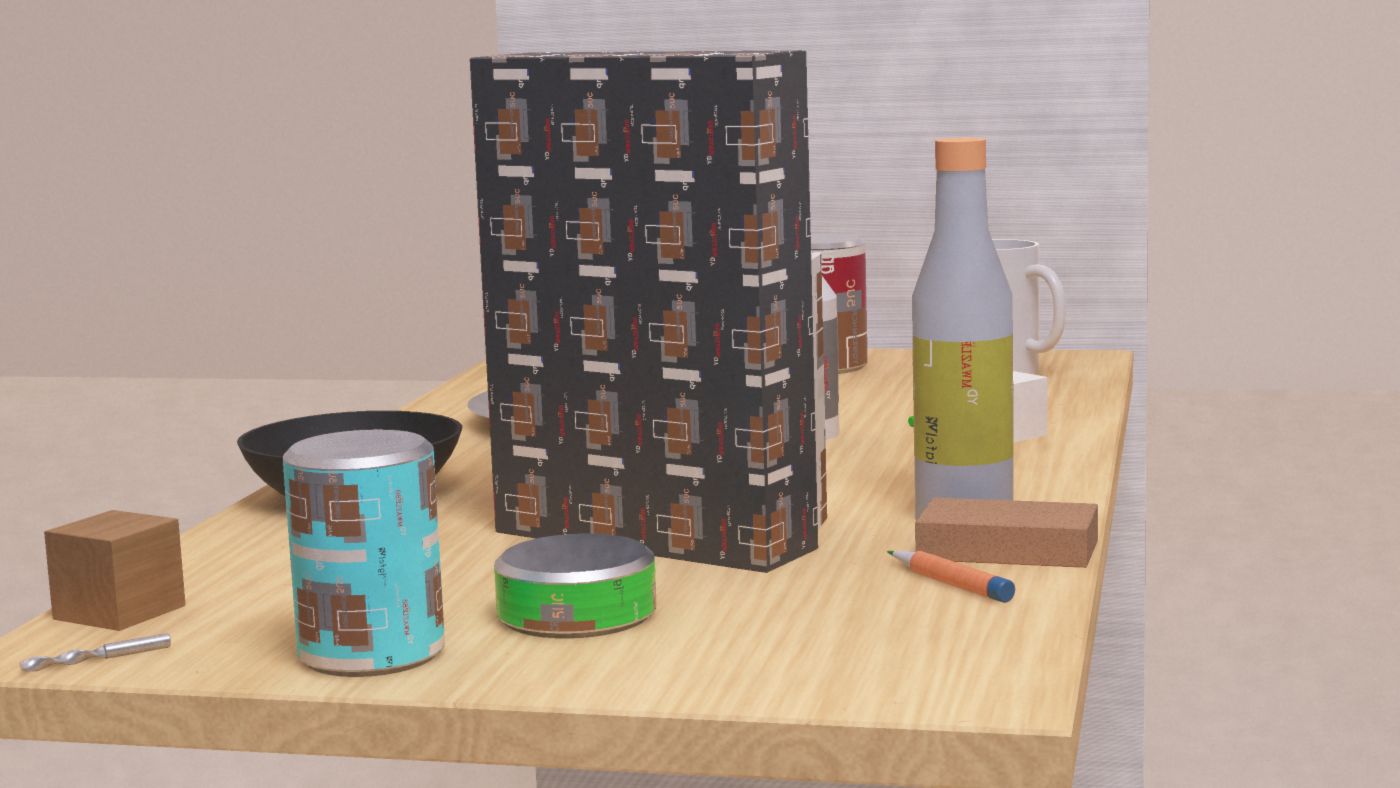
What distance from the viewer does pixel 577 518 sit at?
1.272m

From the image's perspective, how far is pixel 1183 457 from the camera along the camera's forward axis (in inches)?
199.25

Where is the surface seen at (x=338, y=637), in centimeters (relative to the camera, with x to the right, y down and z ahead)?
(-17.7, 11.9, 104.2)

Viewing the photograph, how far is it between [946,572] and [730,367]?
165 mm

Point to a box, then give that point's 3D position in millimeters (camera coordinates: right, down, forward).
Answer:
(650, 299), at (-28, -54, 1213)

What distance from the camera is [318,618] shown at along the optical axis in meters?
1.045

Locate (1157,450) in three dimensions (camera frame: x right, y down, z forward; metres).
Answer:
(1.102, 0.136, 5.141)

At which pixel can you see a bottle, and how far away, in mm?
(962, 342), 1256 mm

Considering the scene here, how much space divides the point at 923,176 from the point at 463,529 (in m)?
0.731

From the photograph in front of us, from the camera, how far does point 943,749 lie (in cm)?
95.6

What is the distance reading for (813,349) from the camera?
1.225m

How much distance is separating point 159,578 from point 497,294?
0.262m

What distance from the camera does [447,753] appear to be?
39.81 inches

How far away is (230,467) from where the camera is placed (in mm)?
5303

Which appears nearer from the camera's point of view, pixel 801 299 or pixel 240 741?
pixel 240 741

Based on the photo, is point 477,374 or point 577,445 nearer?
point 577,445

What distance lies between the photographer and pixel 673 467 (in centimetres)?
122.6

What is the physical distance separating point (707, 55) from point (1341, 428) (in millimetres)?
4445

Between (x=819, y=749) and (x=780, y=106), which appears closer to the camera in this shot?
(x=819, y=749)
